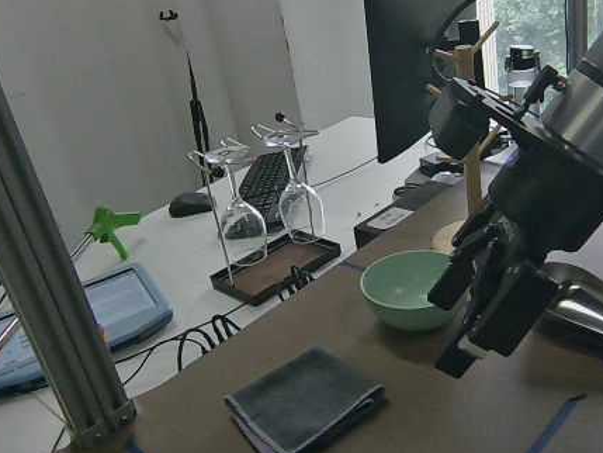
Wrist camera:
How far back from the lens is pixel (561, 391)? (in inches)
25.8 in.
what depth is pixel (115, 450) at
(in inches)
27.5 in.
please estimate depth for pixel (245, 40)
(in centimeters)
270.8 cm.
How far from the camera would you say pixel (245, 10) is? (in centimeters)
263.7 cm.
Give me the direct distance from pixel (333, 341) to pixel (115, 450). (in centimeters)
27.3 cm.
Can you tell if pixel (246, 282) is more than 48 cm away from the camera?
Yes.
